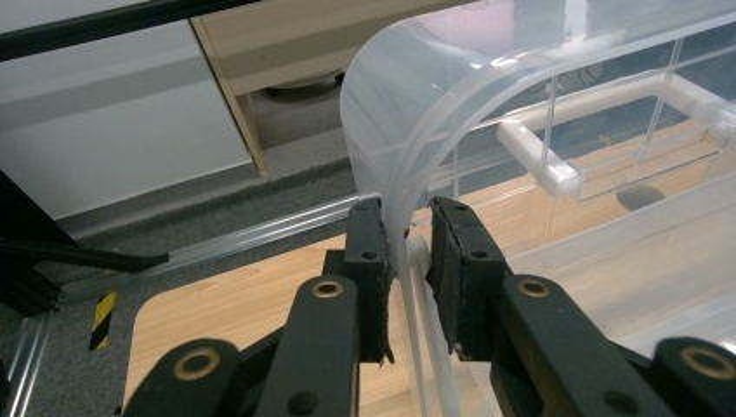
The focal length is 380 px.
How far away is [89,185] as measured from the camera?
50.25 inches

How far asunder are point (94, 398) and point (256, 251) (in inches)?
21.66

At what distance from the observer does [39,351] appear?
3.459ft

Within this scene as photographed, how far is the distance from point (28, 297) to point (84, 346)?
0.23m

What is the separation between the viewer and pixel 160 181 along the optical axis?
135.4cm

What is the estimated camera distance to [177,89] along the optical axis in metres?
1.16

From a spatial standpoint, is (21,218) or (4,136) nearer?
(21,218)

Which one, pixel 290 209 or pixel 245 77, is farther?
pixel 290 209

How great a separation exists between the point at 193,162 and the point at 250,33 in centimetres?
49.8

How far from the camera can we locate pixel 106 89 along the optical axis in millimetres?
1095

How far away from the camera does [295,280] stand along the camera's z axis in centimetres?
39.0

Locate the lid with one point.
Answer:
(417, 112)

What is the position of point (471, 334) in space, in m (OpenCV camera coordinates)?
(0.022, 0.027, 0.080)

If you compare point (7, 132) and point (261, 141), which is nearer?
point (7, 132)

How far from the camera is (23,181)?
1197mm

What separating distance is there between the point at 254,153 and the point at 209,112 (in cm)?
22.2

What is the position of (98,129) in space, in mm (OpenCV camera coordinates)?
(-843, -244, 1164)

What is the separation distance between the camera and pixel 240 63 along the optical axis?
1.19m
